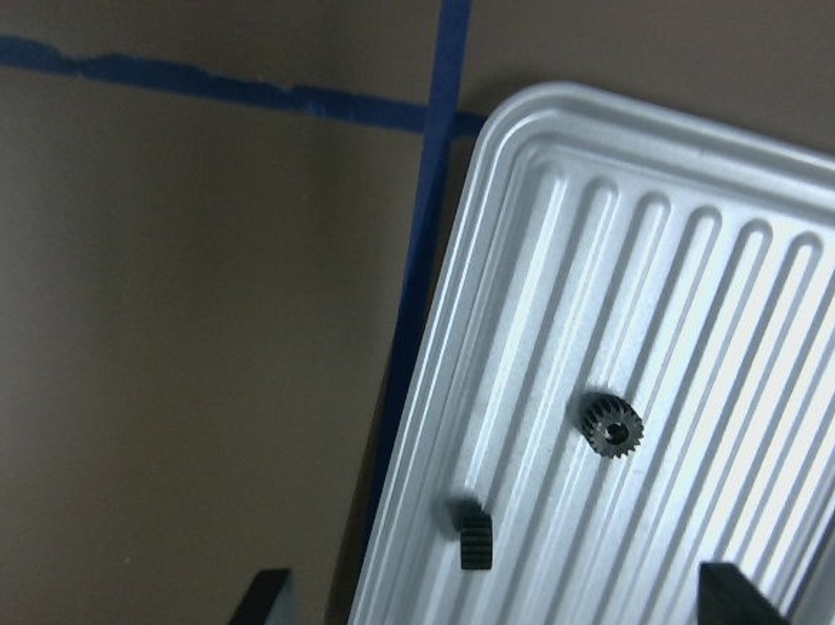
Up or down in image to aim the gripper at the gear @ (613, 427) = up
gripper lateral delta to the gear @ (613, 427) (centimeters) = right by 5.2
the gear @ (613, 427) forward offset from the jaw tips along the tool axis (centimeters) = 9.3
